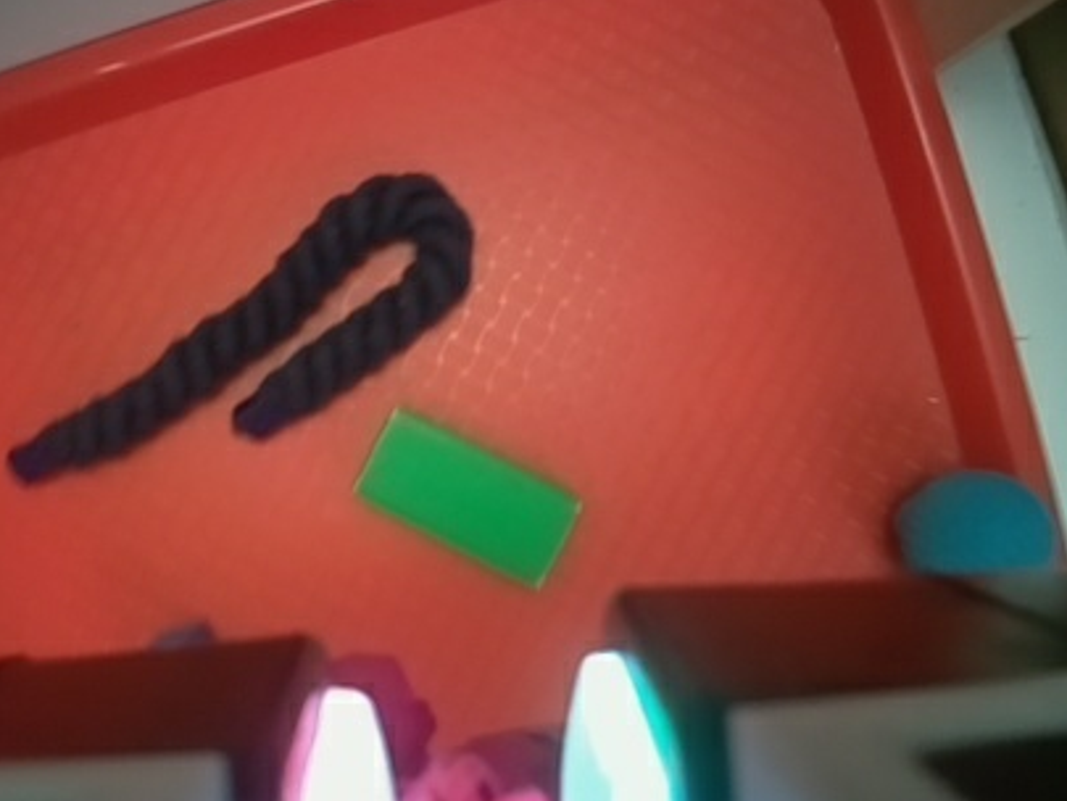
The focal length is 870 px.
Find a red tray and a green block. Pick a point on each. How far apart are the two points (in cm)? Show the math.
Red tray: at (728, 322), depth ~ 26.1 cm
Green block: at (436, 480), depth ~ 24.7 cm
Offset across the image ~ 9.9 cm
Depth offset = 26.1 - 24.7 = 1.4 cm
Total distance = sqrt(offset across the image**2 + depth offset**2) = sqrt(9.9**2 + 1.4**2) = 10.0 cm
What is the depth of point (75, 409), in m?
0.26
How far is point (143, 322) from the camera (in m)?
0.26
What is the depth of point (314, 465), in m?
0.26
